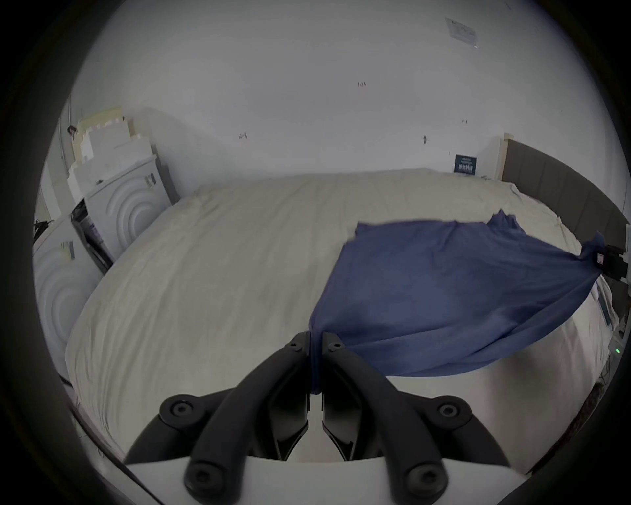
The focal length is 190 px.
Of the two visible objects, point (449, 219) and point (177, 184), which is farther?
point (177, 184)

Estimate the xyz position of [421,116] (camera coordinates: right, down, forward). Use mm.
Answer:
(550, -716, 699)

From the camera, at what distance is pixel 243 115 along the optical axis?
762 mm

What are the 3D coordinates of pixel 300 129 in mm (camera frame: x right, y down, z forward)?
(-79, -632, 814)

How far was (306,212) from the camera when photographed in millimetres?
524

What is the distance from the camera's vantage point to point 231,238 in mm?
462

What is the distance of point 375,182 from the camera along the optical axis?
27.73 inches

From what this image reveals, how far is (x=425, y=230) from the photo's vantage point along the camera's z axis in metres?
0.36

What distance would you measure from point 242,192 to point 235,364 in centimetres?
73.2

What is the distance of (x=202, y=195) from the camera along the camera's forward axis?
0.83 meters

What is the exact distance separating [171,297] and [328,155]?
92.0 centimetres

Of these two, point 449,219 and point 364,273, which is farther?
point 449,219

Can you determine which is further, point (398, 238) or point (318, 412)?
point (398, 238)

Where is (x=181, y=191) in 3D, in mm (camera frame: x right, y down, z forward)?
(-949, -438, 1045)

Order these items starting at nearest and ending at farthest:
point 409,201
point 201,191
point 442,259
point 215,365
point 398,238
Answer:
point 215,365 < point 442,259 < point 398,238 < point 409,201 < point 201,191

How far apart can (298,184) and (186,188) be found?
876 mm

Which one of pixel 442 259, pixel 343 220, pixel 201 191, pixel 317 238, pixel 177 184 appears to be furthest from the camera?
pixel 177 184

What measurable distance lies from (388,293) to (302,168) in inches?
34.85

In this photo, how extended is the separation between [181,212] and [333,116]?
2.851 feet

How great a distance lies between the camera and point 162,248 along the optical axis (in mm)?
481

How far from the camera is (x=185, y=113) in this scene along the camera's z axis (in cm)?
71.5

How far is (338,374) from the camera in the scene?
0.223 ft

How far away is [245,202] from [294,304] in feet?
1.70
